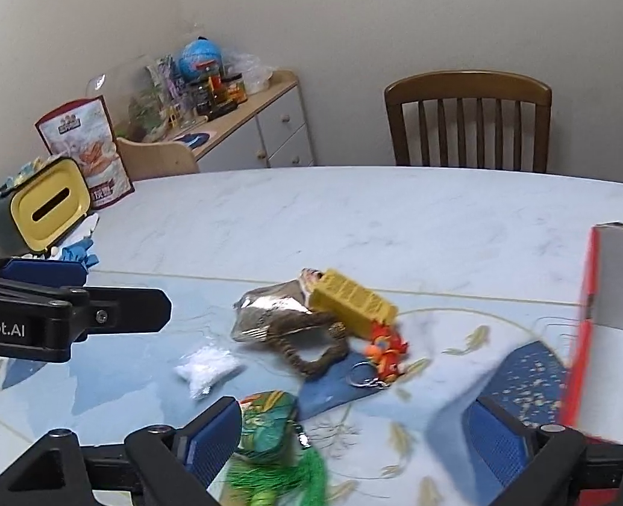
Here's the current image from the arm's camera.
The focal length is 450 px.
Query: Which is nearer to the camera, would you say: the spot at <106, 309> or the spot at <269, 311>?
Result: spot at <106, 309>
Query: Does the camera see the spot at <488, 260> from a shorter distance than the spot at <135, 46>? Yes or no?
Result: Yes
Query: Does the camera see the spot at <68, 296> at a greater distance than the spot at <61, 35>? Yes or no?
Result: No
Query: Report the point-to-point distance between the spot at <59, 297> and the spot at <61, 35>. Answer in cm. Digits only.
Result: 109.4
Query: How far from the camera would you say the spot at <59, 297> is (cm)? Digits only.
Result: 14.3
